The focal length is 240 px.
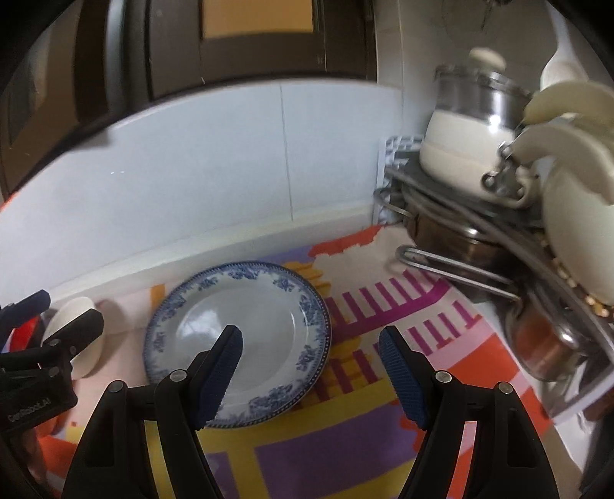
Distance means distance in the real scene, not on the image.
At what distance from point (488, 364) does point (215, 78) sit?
486 millimetres

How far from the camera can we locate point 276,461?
0.142 metres

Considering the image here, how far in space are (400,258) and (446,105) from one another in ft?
0.632

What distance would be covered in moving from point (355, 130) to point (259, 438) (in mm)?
371

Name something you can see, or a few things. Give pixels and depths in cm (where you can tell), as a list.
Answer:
- white bowl [90, 359]
- metal rack [521, 248]
- steel lid [470, 228]: 20.4 cm
- colourful mat [307, 453]: 14.8 cm

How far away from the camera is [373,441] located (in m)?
0.151

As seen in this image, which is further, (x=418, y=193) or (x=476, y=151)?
(x=418, y=193)

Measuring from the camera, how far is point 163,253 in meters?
0.286

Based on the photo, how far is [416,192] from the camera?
0.829 ft

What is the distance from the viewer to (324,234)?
35.1 cm

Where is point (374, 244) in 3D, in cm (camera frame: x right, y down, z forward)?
(9.5, -3.0, 34.4)

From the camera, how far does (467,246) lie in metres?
0.216

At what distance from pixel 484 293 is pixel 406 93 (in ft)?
0.995

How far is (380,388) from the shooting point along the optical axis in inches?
7.51

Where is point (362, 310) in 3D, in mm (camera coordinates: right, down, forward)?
(60, 53, 264)

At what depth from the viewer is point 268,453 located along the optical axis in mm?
147

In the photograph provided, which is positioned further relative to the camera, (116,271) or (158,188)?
(116,271)

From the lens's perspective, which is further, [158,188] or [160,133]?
[158,188]
